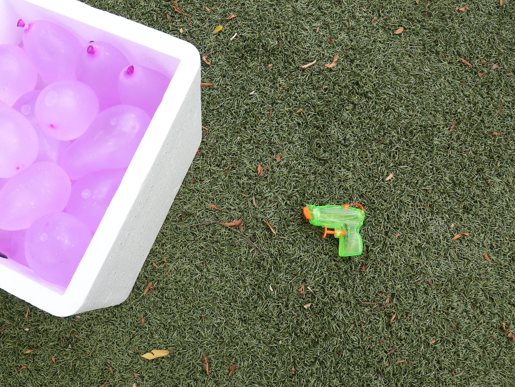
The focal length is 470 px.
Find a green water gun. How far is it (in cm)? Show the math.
Pixel: (339, 225)
Endpoints: (309, 205), (362, 244)
Span in the image = √((362 − 309)² + (244 − 205)²) = 66 px
Physical span ≈ 10.6 cm
Depth = focal length × physical span / span in the image = 470 × 10.6 / 66 = 75.5 cm
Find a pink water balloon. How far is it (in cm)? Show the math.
Pixel: (106, 141)
Endpoints: (66, 172), (145, 112)
Span in the image = √((145 − 66)² + (172 − 112)²) = 99 px
Physical span ≈ 11.7 cm
Depth = focal length × physical span / span in the image = 470 × 11.7 / 99 = 55.5 cm
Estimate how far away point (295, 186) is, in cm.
78.5
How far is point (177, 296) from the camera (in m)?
0.769
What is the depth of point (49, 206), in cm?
54.4
